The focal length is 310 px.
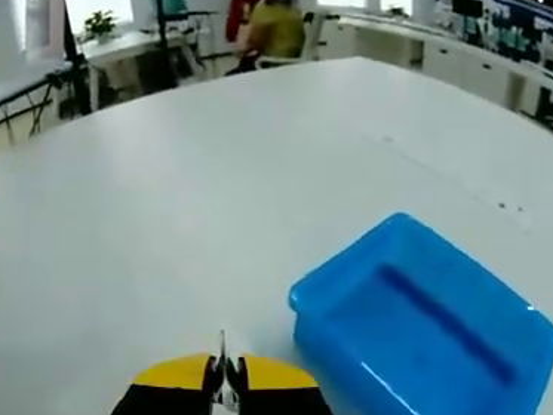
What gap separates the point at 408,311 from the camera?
0.22 meters

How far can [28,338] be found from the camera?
0.17 meters

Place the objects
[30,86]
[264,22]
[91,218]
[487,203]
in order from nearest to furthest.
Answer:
1. [91,218]
2. [487,203]
3. [30,86]
4. [264,22]

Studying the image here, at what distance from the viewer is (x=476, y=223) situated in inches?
12.03

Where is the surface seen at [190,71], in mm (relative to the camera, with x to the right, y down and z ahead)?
(-630, -1044, 2172)

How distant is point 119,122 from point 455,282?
1.878 feet

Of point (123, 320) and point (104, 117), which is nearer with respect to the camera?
point (123, 320)

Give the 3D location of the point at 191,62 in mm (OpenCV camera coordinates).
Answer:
(-587, -1061, 2054)

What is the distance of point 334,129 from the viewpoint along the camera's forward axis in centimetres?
48.1

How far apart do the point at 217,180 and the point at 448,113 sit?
530mm

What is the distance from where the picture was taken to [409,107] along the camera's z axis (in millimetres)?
589

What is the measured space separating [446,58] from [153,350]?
8.941ft

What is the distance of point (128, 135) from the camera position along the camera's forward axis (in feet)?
1.53

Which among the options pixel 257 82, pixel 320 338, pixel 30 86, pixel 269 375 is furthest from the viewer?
pixel 257 82

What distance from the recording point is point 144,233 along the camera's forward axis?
28.4cm

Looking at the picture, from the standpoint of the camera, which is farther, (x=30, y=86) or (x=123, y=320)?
(x=30, y=86)

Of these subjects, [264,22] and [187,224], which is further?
[264,22]

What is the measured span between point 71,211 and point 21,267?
0.10 metres

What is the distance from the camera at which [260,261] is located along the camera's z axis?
0.857ft

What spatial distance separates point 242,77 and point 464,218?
614mm

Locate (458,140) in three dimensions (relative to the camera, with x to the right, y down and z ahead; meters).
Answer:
(0.326, -0.113, 0.476)

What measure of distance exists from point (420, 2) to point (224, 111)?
683.0 cm

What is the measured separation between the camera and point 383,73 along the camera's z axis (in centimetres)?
82.6
